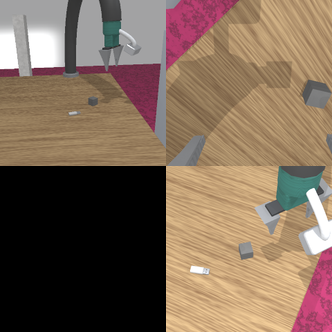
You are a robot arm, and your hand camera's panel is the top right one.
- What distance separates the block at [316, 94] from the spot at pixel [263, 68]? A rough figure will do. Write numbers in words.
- seven centimetres
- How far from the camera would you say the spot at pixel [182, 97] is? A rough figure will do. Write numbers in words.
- twenty-four centimetres
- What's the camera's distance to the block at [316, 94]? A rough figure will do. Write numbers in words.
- eighteen centimetres
